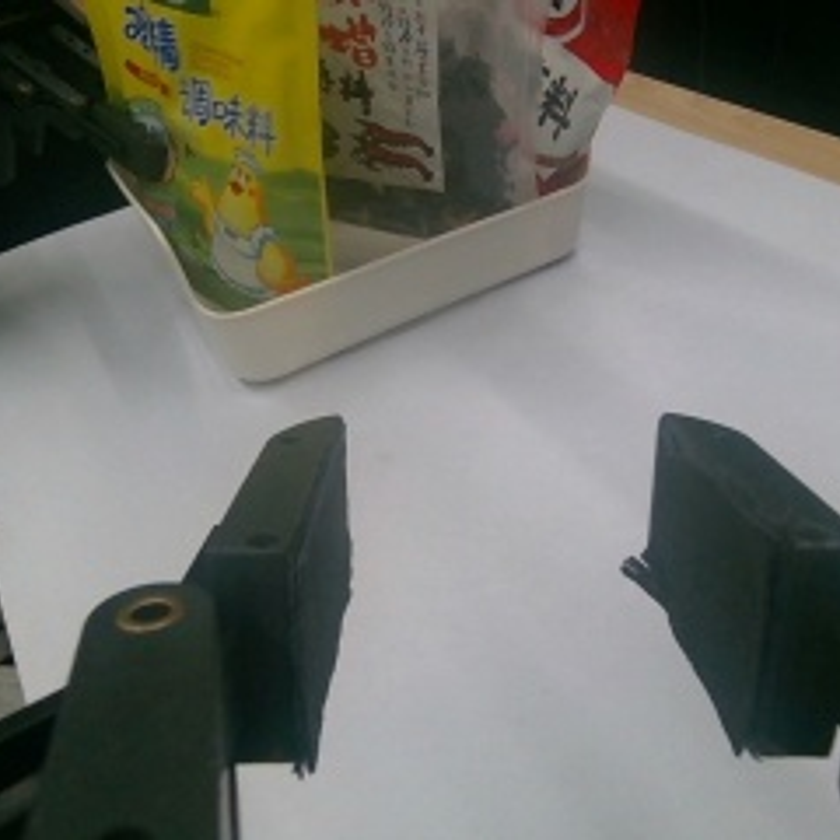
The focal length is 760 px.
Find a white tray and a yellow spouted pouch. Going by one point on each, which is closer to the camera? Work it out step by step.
White tray: pixel (274, 337), depth ≈ 36.8 cm
Yellow spouted pouch: pixel (208, 61), depth ≈ 32.2 cm
Comparison: 32.2 < 36.8
Closer: yellow spouted pouch
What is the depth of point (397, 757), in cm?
24.5
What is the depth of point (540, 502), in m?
0.32
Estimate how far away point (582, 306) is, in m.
0.41
